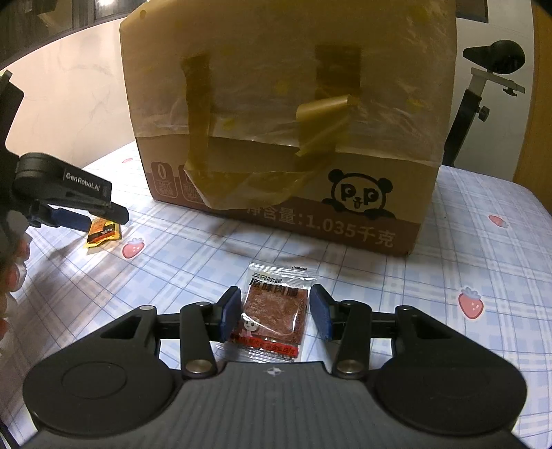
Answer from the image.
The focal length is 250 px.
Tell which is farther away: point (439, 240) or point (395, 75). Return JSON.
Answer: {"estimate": "point (439, 240)"}
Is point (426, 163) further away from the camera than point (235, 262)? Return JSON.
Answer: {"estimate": false}
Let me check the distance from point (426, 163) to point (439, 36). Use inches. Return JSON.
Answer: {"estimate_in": 3.3}
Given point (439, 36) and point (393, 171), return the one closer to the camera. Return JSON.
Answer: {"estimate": "point (439, 36)"}
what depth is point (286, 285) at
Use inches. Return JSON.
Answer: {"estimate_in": 5.8}
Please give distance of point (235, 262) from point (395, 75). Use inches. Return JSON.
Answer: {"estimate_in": 6.8}
